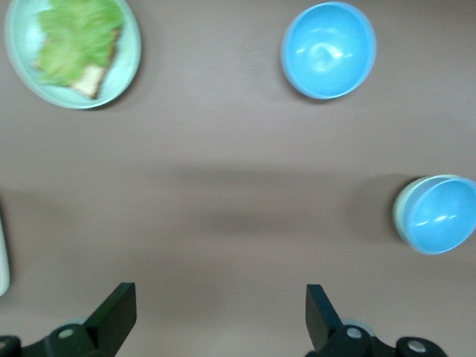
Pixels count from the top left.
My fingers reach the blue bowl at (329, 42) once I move 0.15 m to the right, 0.26 m up and 0.32 m forward.
